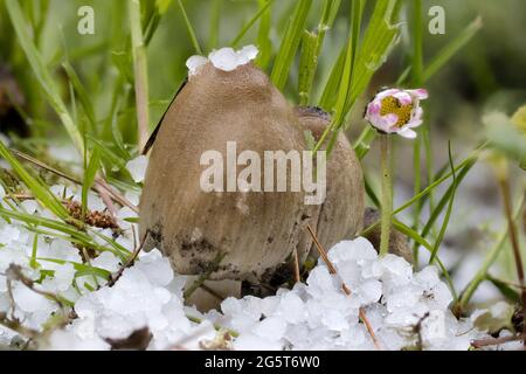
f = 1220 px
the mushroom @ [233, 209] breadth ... 4.9 cm
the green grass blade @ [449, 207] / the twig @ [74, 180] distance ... 10.2 cm
